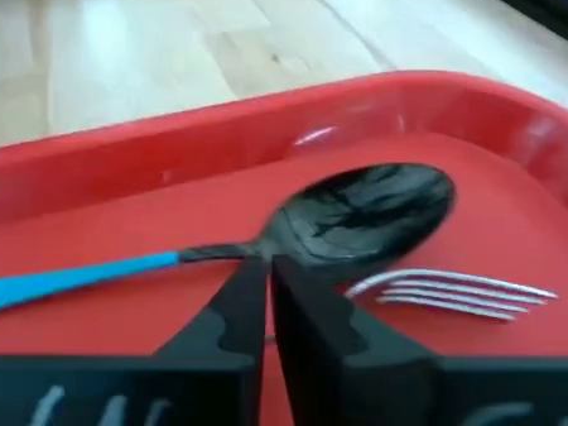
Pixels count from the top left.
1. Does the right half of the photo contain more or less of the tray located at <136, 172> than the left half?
less
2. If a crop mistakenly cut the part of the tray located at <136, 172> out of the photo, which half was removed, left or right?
left
